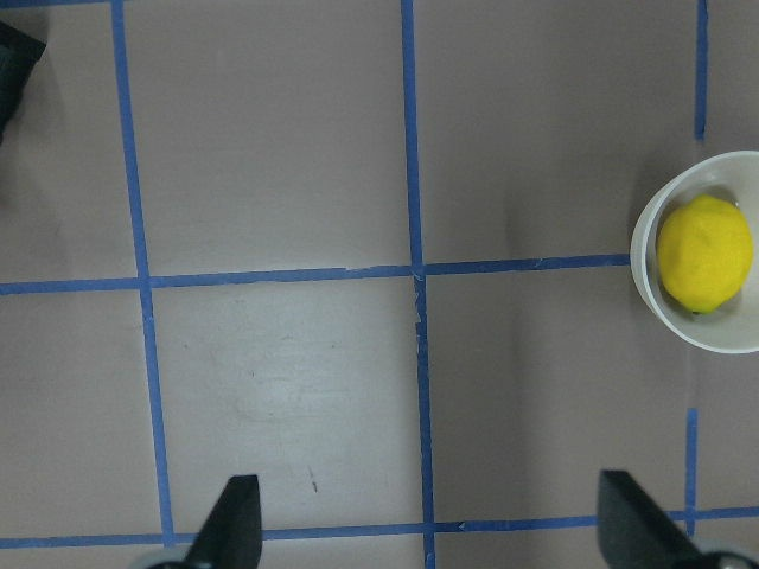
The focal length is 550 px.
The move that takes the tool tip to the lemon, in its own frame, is 234 millimeters right, 59 millimeters up and 274 millimeters forward.
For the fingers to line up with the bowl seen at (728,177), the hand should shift 266 millimeters right.
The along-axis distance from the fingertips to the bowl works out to 302 millimeters.
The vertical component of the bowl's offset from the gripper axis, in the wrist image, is 113 millimeters up.
